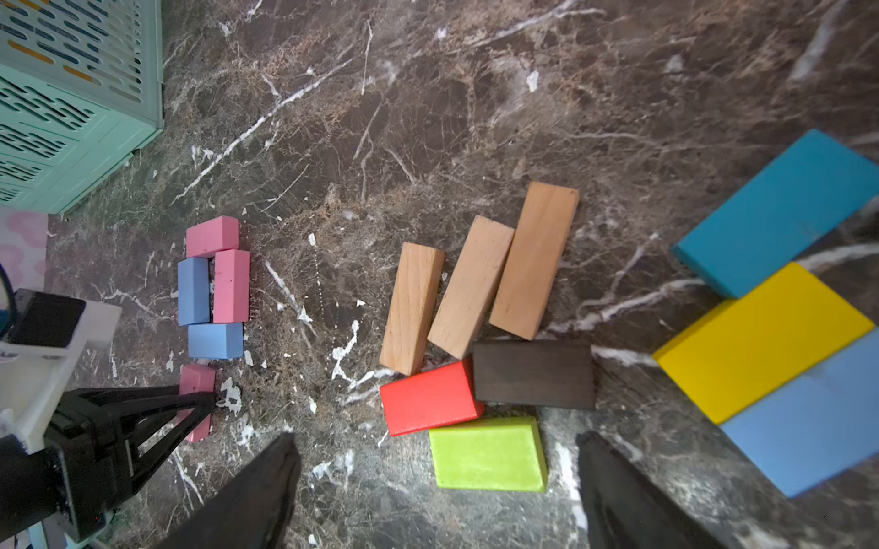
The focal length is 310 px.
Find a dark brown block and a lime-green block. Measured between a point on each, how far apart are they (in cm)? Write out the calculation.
Dark brown block: pixel (523, 372), depth ≈ 16.0 cm
Lime-green block: pixel (486, 452), depth ≈ 16.6 cm
Gap in the image plane ≈ 4.6 cm
Depth gap = 16.6 - 16.0 = 0.6 cm
Straight-line distance = sqrt(gap in the image plane^2 + depth gap^2) = sqrt(4.6^2 + 0.6^2) = 4.6 cm
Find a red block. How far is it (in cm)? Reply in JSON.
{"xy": [425, 401], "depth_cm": 18.3}
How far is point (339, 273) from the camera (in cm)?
23.6
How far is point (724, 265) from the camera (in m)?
0.13
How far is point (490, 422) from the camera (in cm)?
17.3
